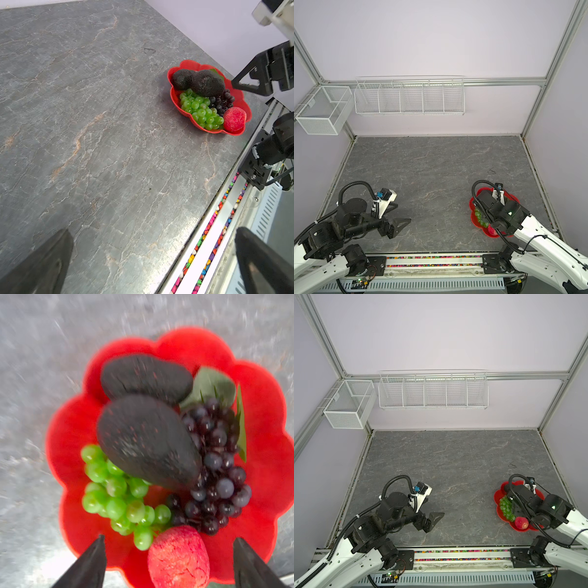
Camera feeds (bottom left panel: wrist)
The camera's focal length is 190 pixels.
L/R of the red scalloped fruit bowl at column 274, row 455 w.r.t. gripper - right
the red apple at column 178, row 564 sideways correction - 0.4 inches right
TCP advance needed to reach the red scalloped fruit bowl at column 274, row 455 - 4.6 inches
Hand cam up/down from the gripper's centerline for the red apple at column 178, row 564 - down
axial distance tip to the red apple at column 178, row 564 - 1.2 inches
